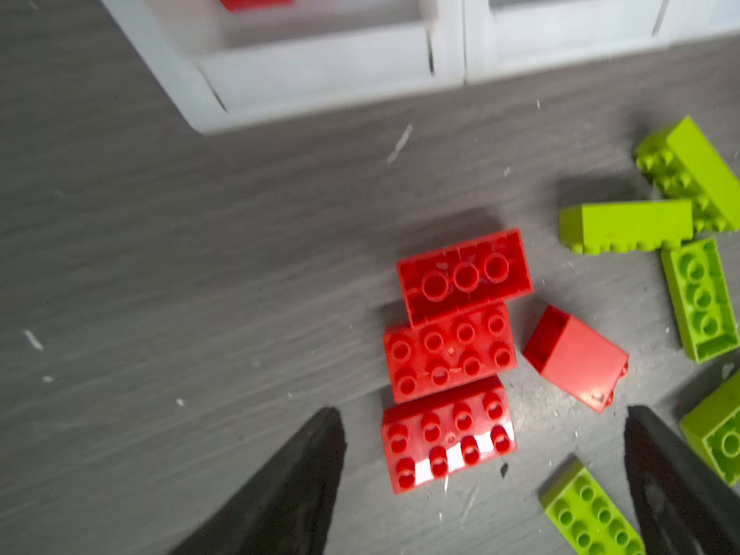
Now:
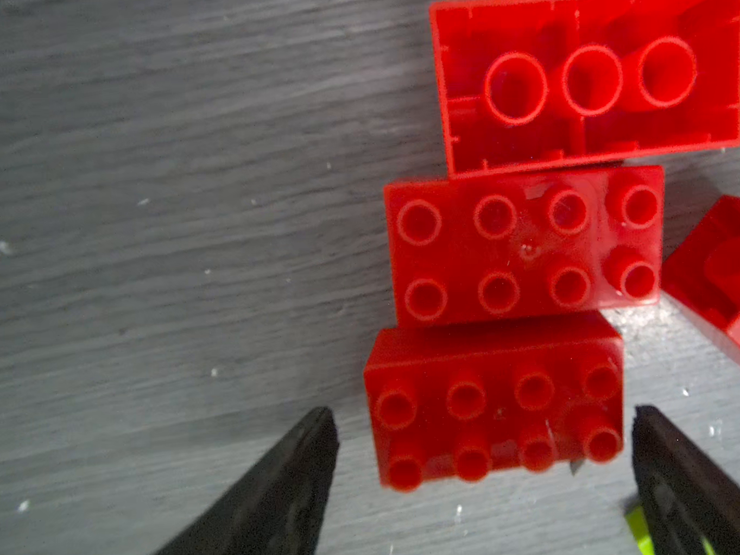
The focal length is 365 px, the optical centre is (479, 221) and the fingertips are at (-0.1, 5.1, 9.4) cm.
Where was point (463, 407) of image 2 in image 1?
[431, 437]
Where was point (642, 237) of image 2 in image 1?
[502, 337]
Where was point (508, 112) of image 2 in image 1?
[433, 295]
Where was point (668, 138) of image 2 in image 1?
[503, 293]
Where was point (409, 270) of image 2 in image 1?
[398, 374]
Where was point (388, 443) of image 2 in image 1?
[396, 466]
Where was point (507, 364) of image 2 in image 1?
[449, 410]
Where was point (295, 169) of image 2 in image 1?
[335, 331]
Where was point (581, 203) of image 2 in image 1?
[470, 328]
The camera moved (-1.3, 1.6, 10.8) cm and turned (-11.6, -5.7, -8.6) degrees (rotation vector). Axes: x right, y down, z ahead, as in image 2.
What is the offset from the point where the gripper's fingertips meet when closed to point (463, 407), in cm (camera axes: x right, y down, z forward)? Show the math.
Match in image 1: (431, 437)
Lens distortion: small, but non-square pixels can throw off triangulation
Depth by eye ≈ 8.6 cm
Right of the camera ≈ -0.4 cm
Down from the camera ≈ 4.1 cm
Offset = (right, down, depth) - fingertips = (-0.4, 4.1, 8.6) - (-0.1, 5.1, 9.4) = (-0.3, -1.0, -0.8) cm
Between the fingers? maybe
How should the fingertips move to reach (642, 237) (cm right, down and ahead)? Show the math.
Match in image 1: (502, 337)
Lens distortion: small
Without the rotation = (502, 337) rotated by (11.6, 5.7, 8.6) degrees = (525, 265)
Parallax in x = 525 - 642 = -117 px
Pixels from centre = 525 - 479 = 46 px
Depth = (focal length · move right - pixels from centre · move ahead) / parallax = (365 · (-1.3) - 46 · 10.8) / (-117) = (-474.5 - 496.8) / (-117) = -971.3 / (-117) = 8.3 cm
Right of the camera = (x - centre x) · depth / focal length = (642 - 479) · 8.3 / 365 = 3.7 cm
Down from the camera = (y - centre y) · depth / focal length = (237 - 221) · 8.3 / 365 = 0.4 cm
Offset = (right, down, depth) - fingertips = (3.7, 0.4, 8.3) - (-0.1, 5.1, 9.4) = (3.8, -4.7, -1.1) cm
Between the fingers? no
